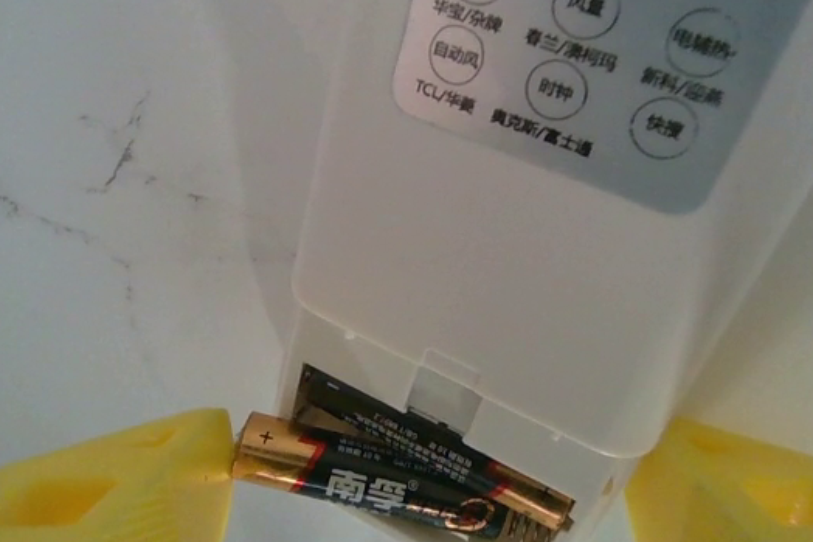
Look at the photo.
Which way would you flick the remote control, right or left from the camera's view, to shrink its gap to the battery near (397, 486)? Left
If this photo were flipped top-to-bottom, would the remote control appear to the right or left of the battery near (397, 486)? Right
